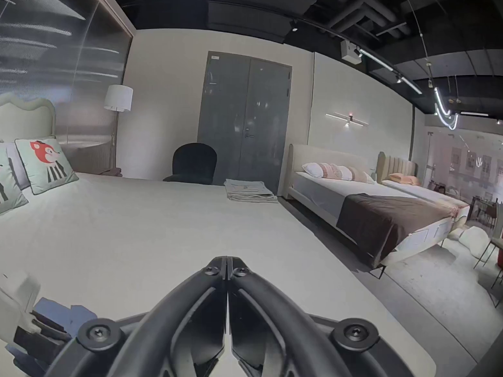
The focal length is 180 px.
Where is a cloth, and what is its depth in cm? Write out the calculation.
Pixel: (241, 191)
Endpoints: (225, 189), (272, 193)
Size in the image = sqrt((272 - 225)^2 + (193 - 189)^2) = 47 px
Physical size: about 29.5 cm
Depth = focal length * physical size / size in the image = 180 * 29.5 / 47 = 113.0 cm
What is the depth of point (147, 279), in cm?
37.3
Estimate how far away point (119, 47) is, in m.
1.997
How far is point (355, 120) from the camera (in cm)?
299.7
